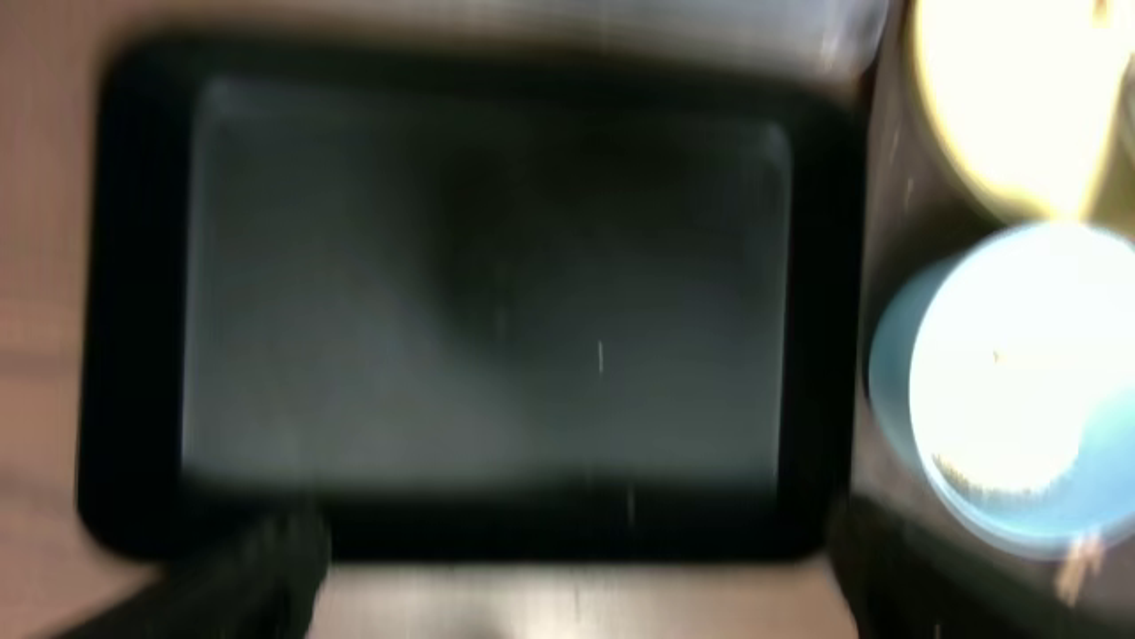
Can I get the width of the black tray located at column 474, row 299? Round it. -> 8 in
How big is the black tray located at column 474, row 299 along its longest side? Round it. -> 11 in
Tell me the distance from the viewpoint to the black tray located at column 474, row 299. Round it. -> 9 in
